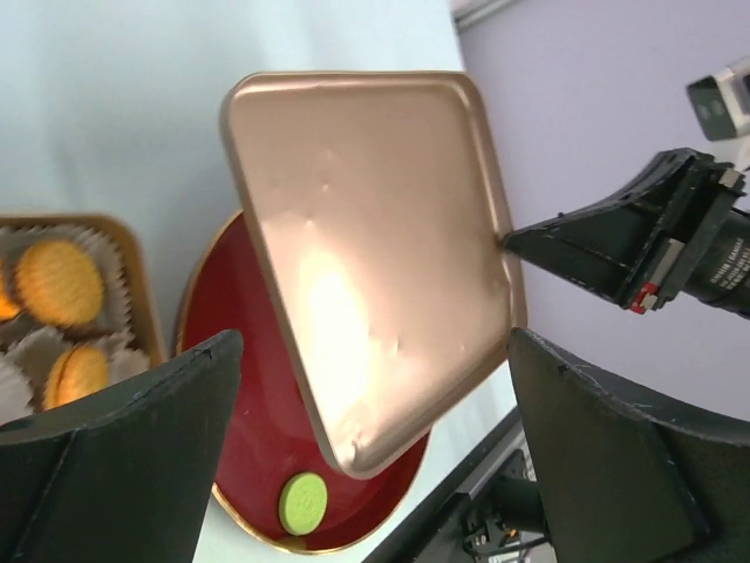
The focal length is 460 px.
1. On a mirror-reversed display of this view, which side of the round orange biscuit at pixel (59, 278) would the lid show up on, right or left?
left
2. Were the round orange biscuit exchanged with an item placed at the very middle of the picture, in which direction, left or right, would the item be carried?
left
